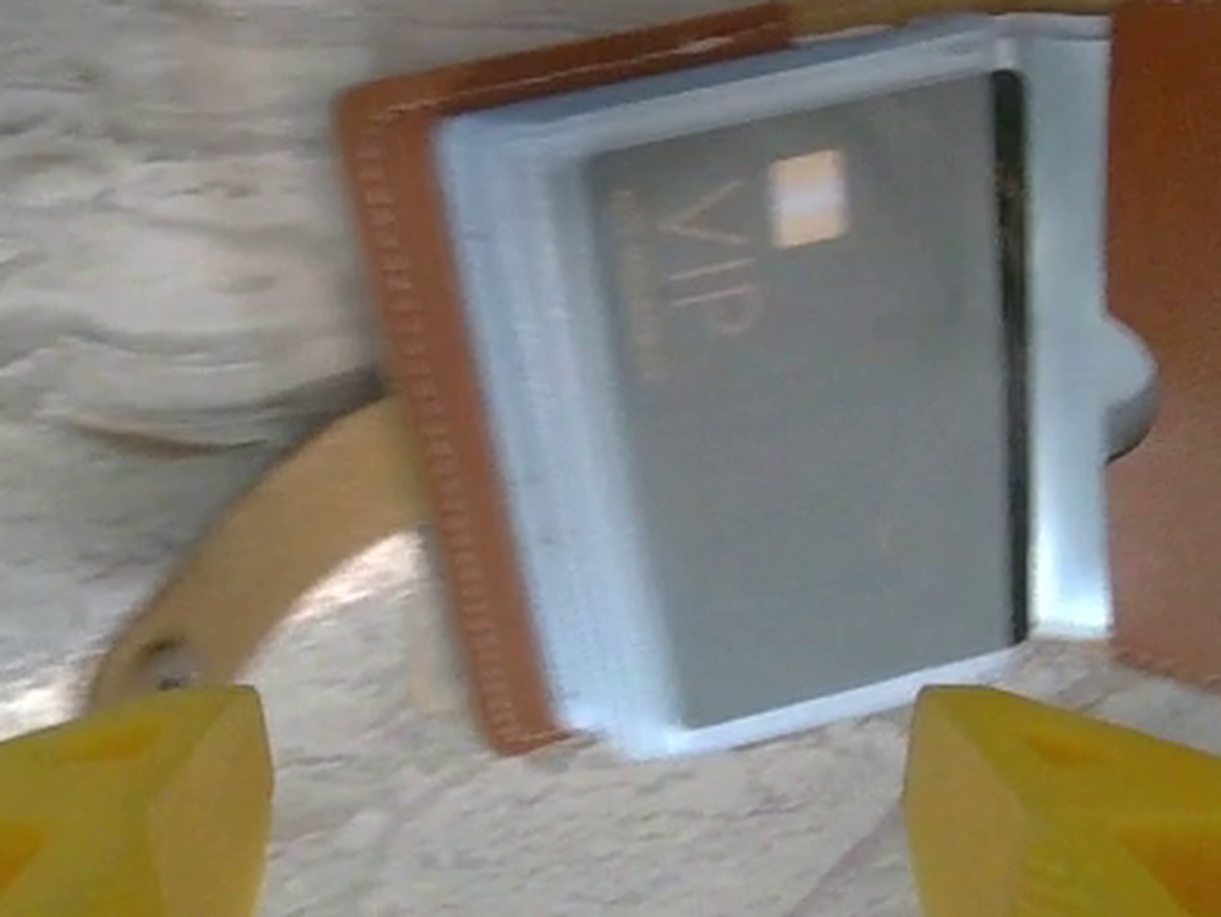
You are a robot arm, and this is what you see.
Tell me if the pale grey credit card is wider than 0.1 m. No
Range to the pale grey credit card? 0.150 m
